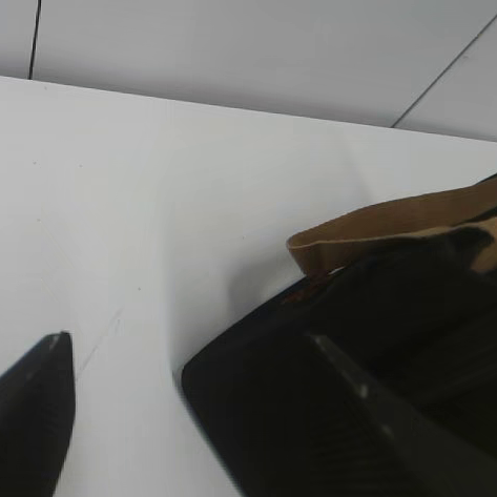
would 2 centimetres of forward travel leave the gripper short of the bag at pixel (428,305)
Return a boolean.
True
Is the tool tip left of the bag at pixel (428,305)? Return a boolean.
True
